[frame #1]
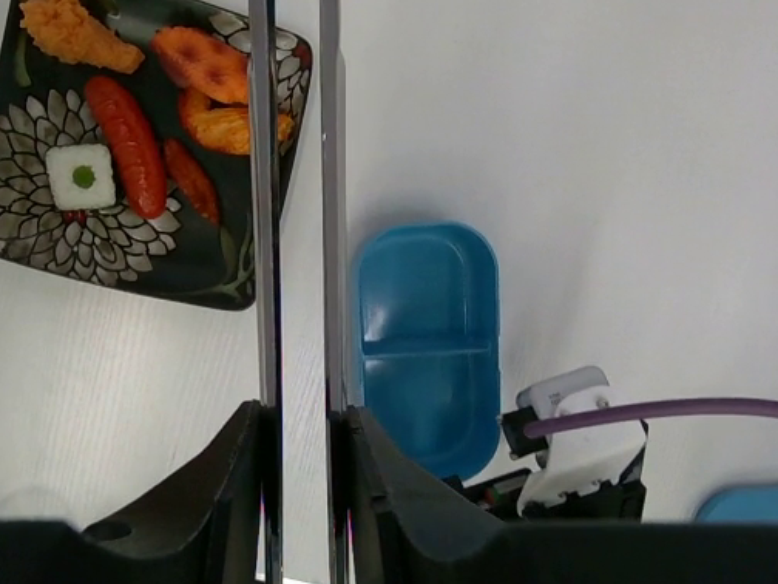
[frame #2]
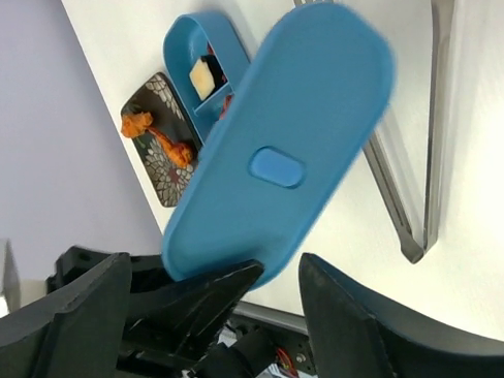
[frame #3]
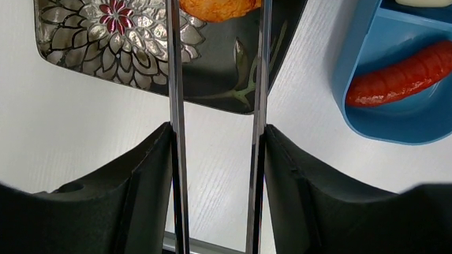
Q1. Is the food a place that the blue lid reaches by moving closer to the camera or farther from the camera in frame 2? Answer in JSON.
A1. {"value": "farther"}

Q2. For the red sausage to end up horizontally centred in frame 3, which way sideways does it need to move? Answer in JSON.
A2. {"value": "left"}

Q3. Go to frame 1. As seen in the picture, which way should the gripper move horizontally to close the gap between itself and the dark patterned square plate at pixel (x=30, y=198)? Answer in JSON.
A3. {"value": "left"}

